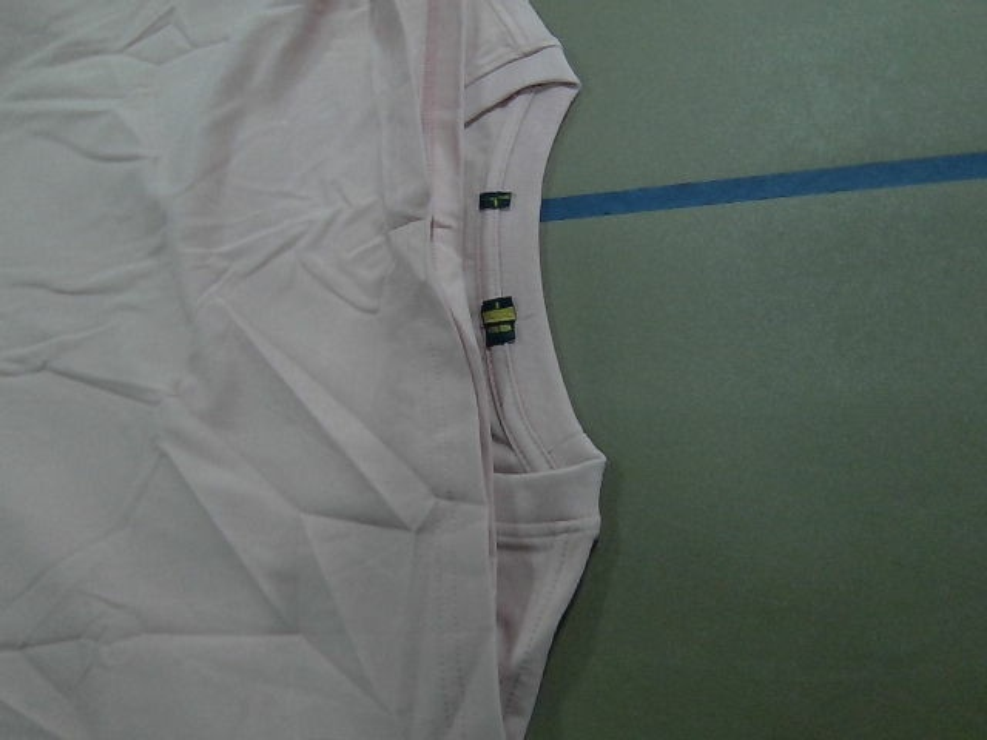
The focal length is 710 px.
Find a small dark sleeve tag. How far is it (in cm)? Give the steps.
Pixel: (498, 315)
Endpoints: (495, 297), (504, 343)
Size in the image = sqrt((504 - 495)^2 + (343 - 297)^2) = 47 px
True size ≈ 1.8 cm
Depth = focal length * true size / size in the image = 710 * 1.8 / 47 = 27.2 cm
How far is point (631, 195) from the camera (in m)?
0.27
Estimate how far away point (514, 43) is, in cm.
30.2
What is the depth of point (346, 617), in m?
0.24
